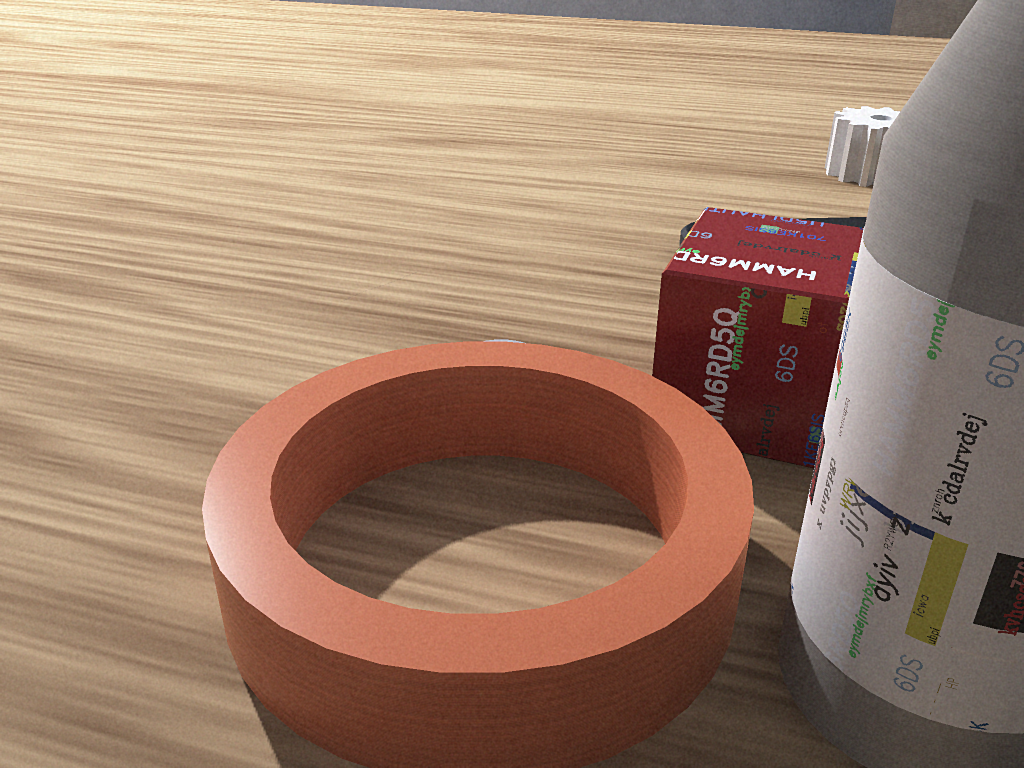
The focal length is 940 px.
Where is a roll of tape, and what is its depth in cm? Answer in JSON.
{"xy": [478, 665], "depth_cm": 13.2}
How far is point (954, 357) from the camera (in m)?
0.11
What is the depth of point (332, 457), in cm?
19.7
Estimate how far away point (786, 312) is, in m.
0.20
